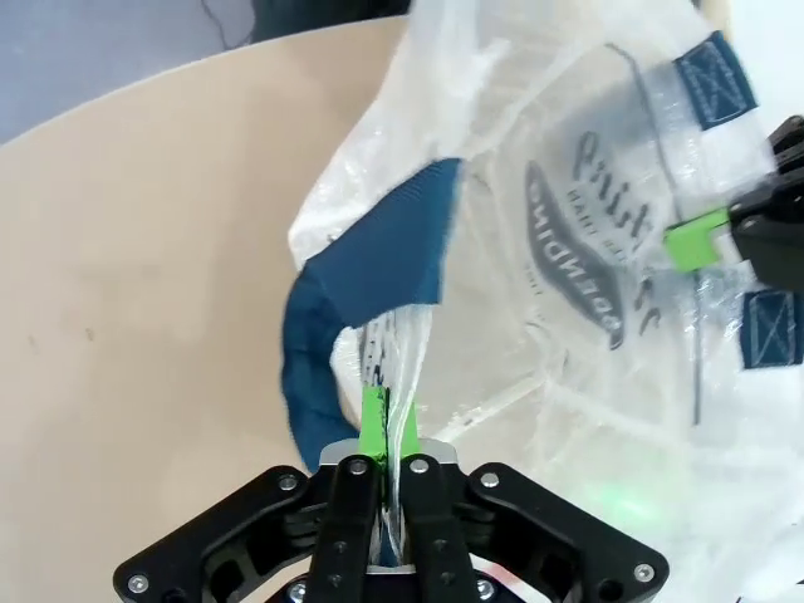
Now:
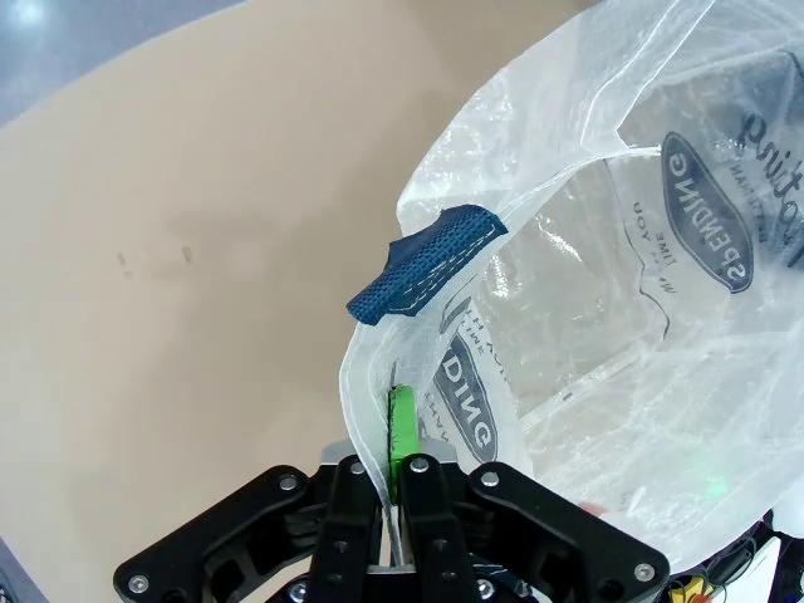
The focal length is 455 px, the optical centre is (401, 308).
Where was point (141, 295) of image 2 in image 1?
[53, 376]
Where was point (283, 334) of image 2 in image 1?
[185, 409]
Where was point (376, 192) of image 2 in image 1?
[263, 270]
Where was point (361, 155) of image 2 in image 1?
[247, 235]
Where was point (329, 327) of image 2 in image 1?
[228, 399]
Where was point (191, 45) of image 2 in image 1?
[89, 128]
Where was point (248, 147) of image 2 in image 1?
[143, 231]
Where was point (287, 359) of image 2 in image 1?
[191, 432]
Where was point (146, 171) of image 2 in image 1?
[50, 255]
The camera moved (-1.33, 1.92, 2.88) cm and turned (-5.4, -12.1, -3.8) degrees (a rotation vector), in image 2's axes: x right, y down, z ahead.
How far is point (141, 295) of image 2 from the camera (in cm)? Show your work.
Match in image 1: (53, 376)
Lens distortion: too large to triangulate
Depth by eye ≈ 32.9 cm
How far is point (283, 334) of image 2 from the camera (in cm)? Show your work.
Match in image 1: (185, 409)
Lens distortion: too large to triangulate
Depth by eye ≈ 35.6 cm
